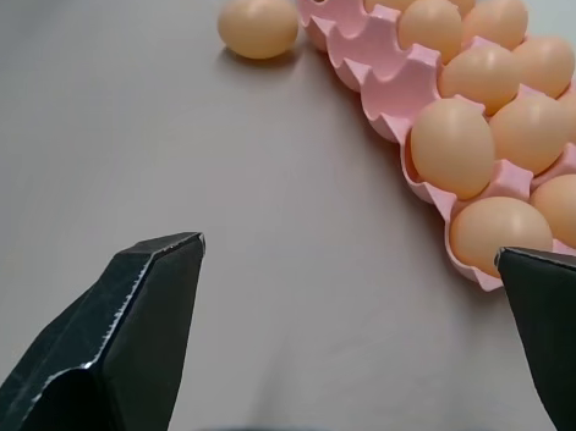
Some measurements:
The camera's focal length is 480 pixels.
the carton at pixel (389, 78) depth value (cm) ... 26.8
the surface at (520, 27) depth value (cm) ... 29.6
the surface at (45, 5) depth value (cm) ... 32.2
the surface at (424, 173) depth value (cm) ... 22.8
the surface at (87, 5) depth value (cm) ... 32.6
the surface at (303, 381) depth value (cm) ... 18.8
